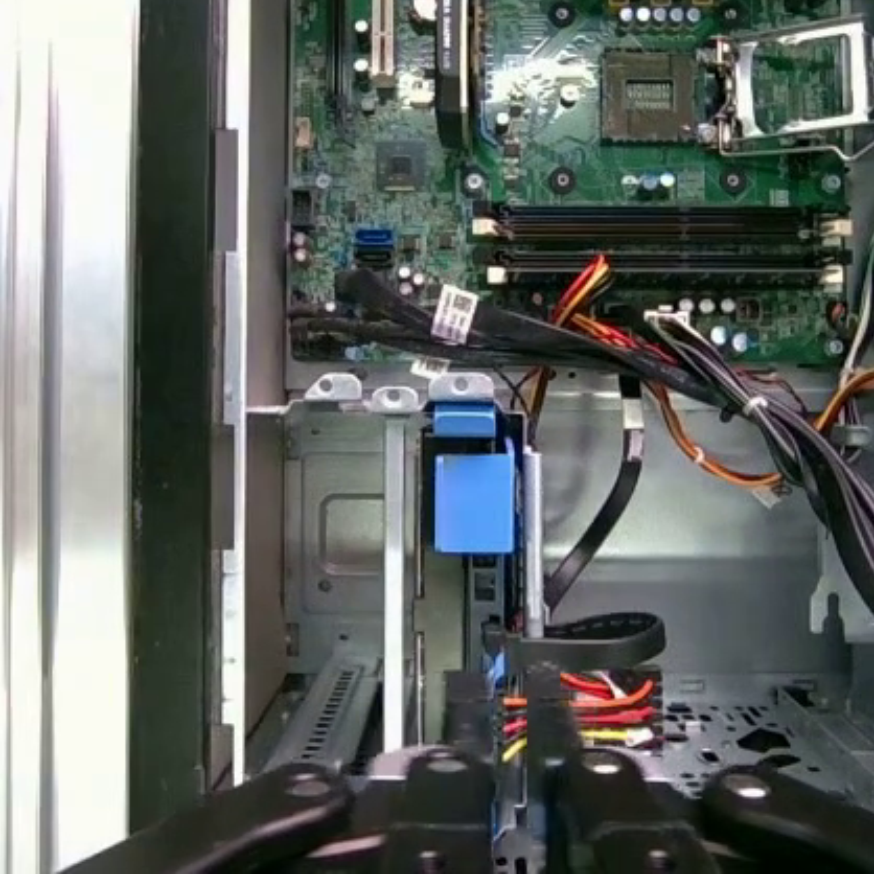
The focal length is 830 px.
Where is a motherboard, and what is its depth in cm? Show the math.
Location: (517, 38)
Endpoints: (291, 118), (822, 118)
Apparent size = 822 − 291 = 531 px
True size ≈ 23.1 cm
Distance = focal length × true size / apparent size = 830 × 23.1 / 531 = 36.1 cm
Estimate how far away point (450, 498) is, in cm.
22.0
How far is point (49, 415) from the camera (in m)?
0.381
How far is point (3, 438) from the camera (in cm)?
38.1
